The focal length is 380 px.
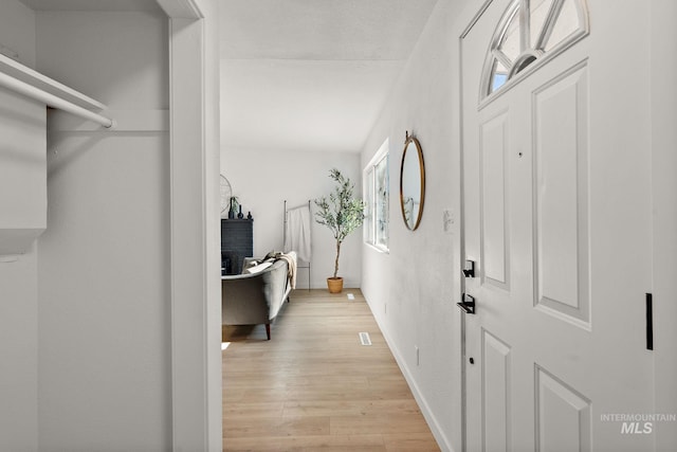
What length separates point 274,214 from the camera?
22.0 feet

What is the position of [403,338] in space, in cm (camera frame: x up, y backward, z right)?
(-88, -296, 51)

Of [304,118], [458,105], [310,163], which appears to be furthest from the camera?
[310,163]

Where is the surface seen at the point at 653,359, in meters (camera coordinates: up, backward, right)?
(-0.25, -0.71, 0.60)

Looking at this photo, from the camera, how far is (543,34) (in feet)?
3.56

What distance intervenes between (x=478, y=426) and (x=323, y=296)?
14.7ft

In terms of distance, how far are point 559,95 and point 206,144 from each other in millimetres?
1134

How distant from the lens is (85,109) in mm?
1280

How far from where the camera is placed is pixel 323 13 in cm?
208

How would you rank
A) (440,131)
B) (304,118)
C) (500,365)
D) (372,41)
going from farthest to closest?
(304,118) → (372,41) → (440,131) → (500,365)

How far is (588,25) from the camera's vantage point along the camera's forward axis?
0.87 m

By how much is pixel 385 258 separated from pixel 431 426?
2.06 m

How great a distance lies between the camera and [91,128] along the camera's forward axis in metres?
1.40

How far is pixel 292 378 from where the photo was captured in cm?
283

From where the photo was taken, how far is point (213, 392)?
1.44m

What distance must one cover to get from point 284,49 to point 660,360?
2543 millimetres

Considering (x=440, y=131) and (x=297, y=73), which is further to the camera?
(x=297, y=73)

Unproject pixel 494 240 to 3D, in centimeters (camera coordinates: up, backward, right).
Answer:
(-5, -134, 56)

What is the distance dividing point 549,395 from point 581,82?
0.83 metres

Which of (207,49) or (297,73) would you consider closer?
(207,49)

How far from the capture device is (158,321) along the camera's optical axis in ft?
4.65

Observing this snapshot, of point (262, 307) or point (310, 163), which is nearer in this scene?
point (262, 307)

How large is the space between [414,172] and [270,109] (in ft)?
7.41
